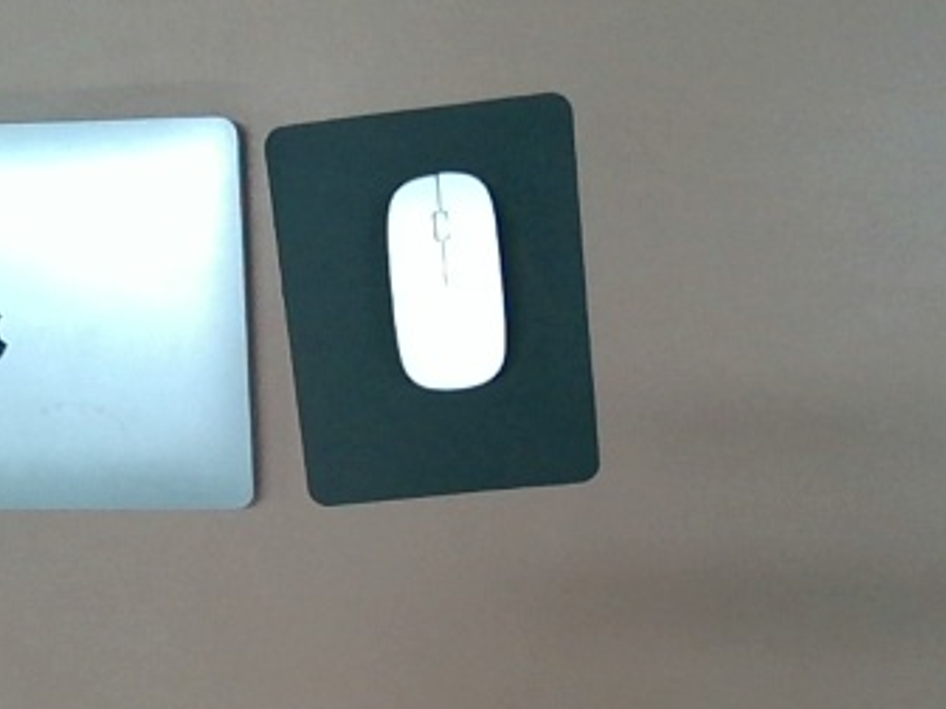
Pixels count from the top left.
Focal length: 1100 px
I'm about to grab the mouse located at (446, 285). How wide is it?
6.0 cm.

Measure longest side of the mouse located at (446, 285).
11.4 cm.

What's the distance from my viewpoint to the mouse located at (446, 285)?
57.9 cm.

